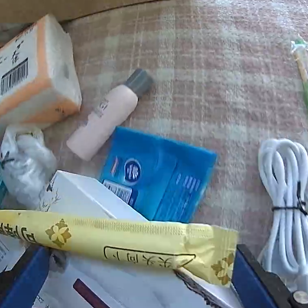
### real length of the pink bottle at (107,113), in cm? Reply in plain English.
Along its longest axis, the pink bottle at (107,113) measures 9.0 cm.

### What depth would a depth sensor at the camera report for the pink checked cloth at (238,48), in cm? Reply in plain English.
The camera depth at the pink checked cloth at (238,48) is 17.6 cm.

### At what distance from the camera does the blue wipes pack at (160,174) appear, in cm? Reply in plain English.
The z-distance from the camera to the blue wipes pack at (160,174) is 17.2 cm.

### What distance separates the pink bottle at (107,113) from the pink checked cloth at (238,48), in cm? Reply in plain English.
The direct distance between the pink bottle at (107,113) and the pink checked cloth at (238,48) works out to 12.2 cm.

